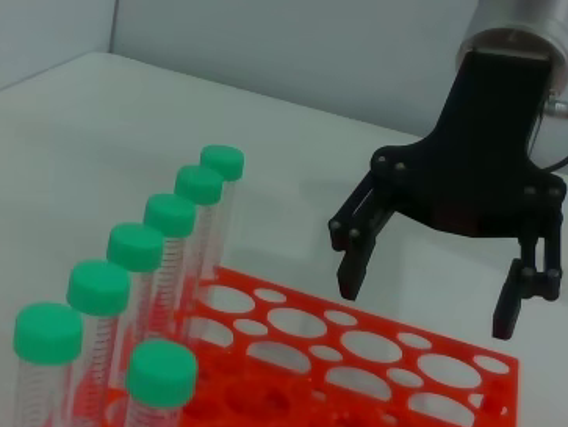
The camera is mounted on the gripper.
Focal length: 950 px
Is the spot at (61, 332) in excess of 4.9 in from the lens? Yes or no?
yes
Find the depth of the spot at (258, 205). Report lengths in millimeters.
691 mm
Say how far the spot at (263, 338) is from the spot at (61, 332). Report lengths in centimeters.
15.5 cm
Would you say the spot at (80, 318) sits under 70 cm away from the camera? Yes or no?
yes
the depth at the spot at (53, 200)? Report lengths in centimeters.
62.3 cm
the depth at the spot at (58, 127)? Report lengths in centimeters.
74.3 cm
